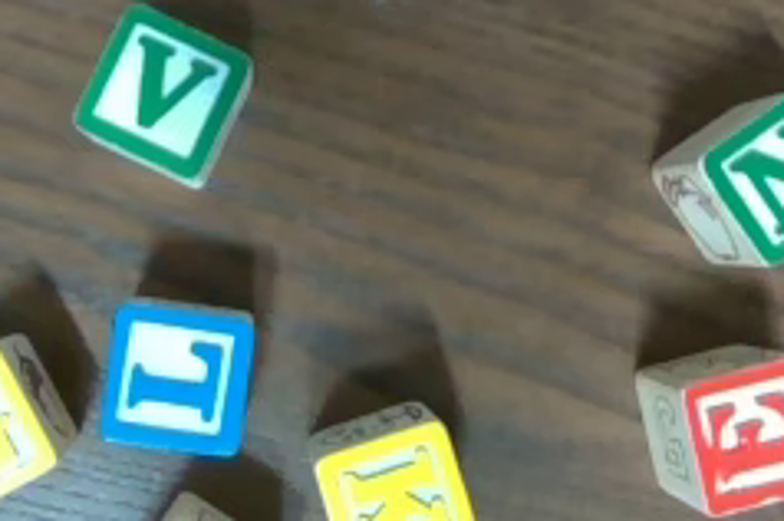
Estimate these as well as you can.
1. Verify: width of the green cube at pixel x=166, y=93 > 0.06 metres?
No.
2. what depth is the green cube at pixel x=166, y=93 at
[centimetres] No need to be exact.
23 centimetres.
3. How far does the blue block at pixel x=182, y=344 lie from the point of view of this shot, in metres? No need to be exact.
0.23 metres.
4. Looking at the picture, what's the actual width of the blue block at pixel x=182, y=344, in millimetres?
31 millimetres.
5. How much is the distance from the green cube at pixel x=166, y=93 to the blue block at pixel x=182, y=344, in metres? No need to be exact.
0.05 metres.
